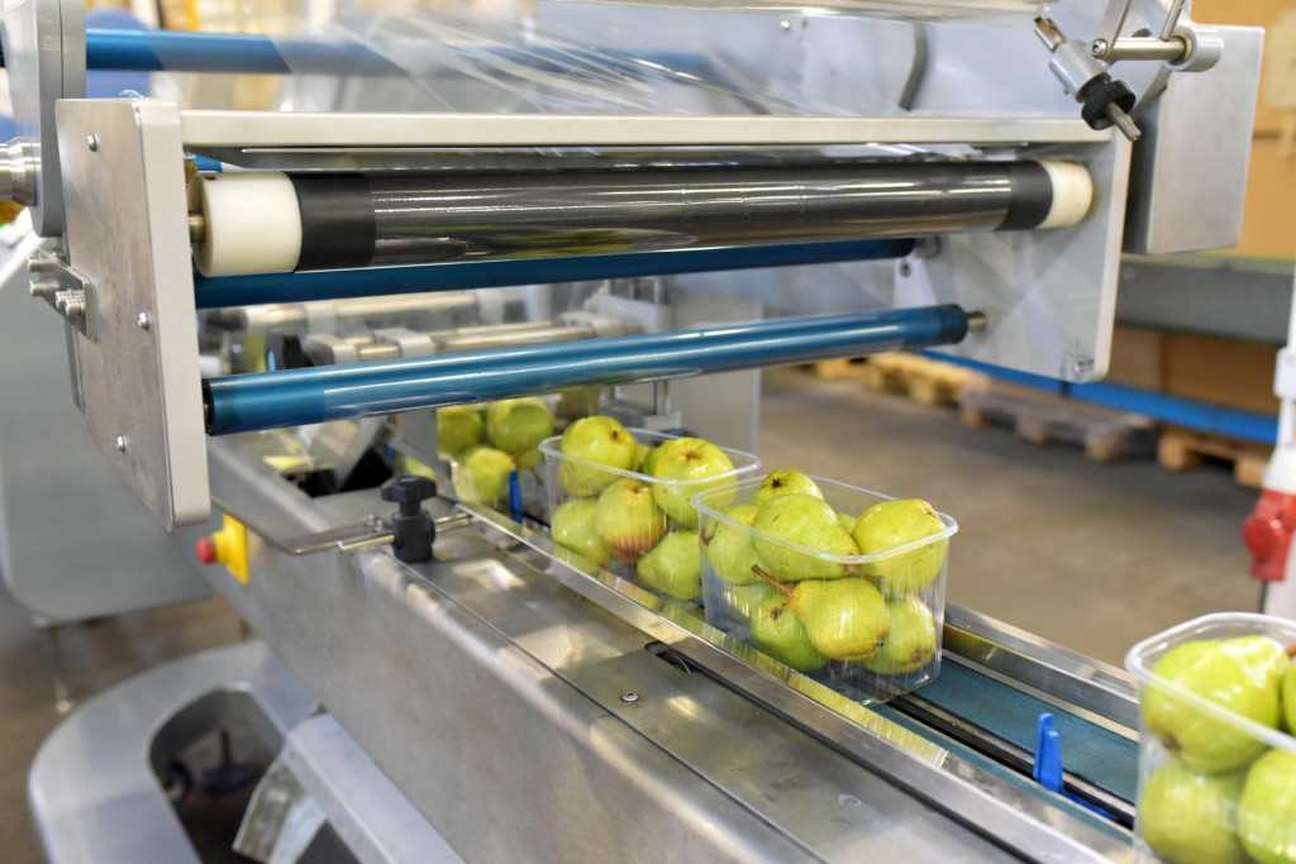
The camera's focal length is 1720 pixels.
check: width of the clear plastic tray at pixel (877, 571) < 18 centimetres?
yep
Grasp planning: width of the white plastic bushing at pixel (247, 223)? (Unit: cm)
7.0 centimetres
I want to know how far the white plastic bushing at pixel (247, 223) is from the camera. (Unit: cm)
98.9 centimetres
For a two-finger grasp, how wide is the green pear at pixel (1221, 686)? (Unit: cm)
6.9 centimetres
